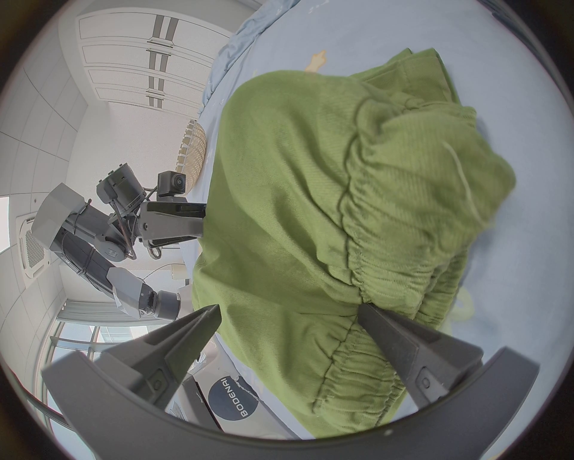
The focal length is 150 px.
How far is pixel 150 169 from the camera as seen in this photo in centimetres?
194.8

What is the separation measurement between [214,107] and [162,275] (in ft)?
12.01

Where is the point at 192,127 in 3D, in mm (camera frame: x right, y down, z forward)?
(-288, -316, 375)

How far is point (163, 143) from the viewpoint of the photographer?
1831mm

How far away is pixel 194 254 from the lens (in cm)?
39.6

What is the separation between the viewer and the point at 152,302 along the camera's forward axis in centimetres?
33.0

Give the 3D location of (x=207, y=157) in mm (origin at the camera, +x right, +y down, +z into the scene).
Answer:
(-217, -202, 373)

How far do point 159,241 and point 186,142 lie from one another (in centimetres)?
36.7

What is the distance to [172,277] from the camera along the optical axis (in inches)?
115.47

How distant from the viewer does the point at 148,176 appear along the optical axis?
197.5 cm

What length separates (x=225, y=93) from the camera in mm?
384

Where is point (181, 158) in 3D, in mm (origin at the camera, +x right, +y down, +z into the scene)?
(-291, -199, 357)

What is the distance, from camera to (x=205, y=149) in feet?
1.36

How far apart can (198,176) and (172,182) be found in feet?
0.97

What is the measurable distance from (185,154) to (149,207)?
323mm

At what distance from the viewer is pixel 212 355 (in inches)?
9.66

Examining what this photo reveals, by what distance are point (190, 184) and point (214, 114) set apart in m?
0.27
